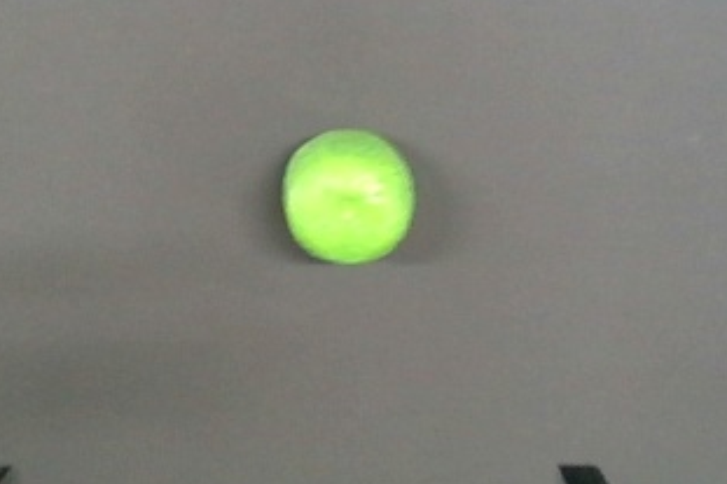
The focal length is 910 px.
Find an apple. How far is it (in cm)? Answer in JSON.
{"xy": [351, 199], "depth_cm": 48.2}
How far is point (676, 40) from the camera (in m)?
0.530
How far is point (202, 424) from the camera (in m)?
0.586
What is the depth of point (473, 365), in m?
0.575
